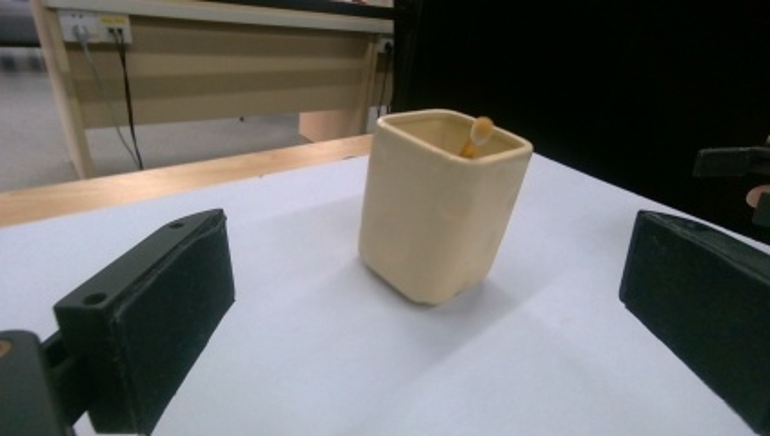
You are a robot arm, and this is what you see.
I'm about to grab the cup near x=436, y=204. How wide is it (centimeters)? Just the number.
9.8
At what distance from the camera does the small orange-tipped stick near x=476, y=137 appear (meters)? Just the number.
0.270
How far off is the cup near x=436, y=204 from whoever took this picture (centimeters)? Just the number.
22.6
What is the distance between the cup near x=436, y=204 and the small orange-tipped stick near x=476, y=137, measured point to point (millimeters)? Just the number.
73
